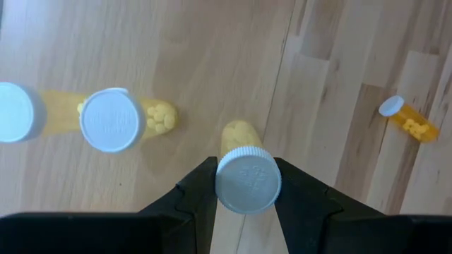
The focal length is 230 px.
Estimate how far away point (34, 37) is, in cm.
15.6
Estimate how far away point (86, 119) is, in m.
0.095
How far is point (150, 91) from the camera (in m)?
0.152
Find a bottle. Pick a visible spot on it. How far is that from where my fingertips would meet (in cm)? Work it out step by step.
Where the fingertips would meet: pixel (248, 169), depth ≈ 11.0 cm
Bottle: pixel (404, 116), depth ≈ 26.7 cm
Forward = object depth - fingertip depth = 26.7 - 11.0 = 15.7 cm
Right of the fingertips ≈ 19.8 cm
Down from the fingertips ≈ -3.4 cm
Distance = √(forward² + right² + down²) = √(15.7² + 19.8² + (-3.4)²) = 25.5 cm
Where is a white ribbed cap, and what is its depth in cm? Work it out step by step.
Pixel: (22, 106)
Edges: (23, 86), (23, 140)
Size in pixels = 140 - 86 = 54 px
Physical size ≈ 2.4 cm
Distance from the camera = focal length × physical size / size in pixels = 230 × 2.4 / 54 = 10.2 cm
